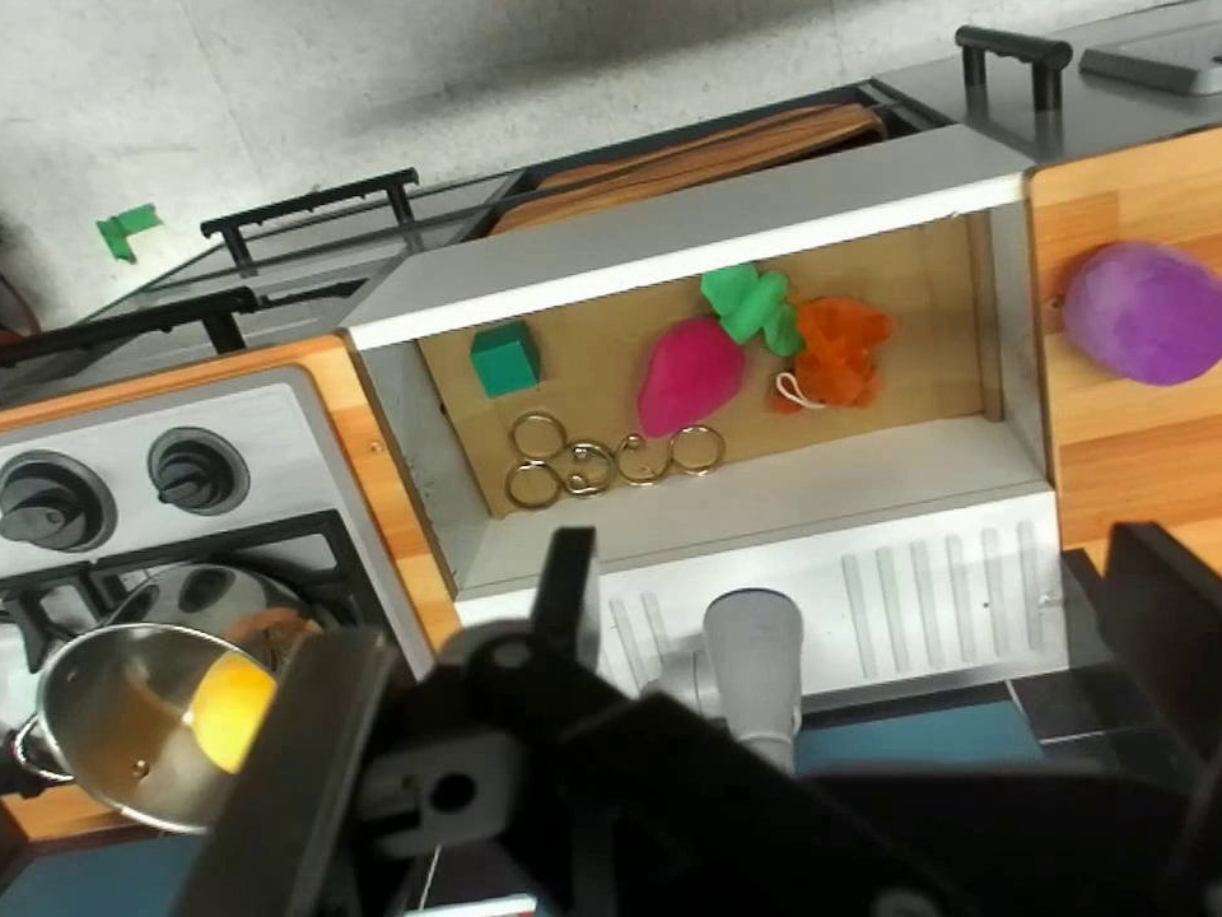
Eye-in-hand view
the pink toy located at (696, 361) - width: 2.7 inches
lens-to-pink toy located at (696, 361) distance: 20.4 inches
